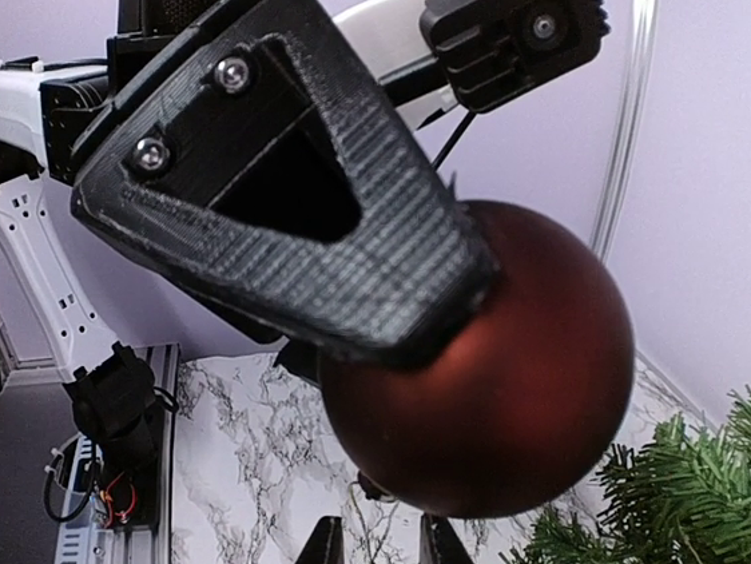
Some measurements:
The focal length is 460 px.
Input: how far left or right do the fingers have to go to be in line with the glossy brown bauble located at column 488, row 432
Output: The left/right displacement of the glossy brown bauble located at column 488, row 432 relative to the tool tip is 1.1 cm right.
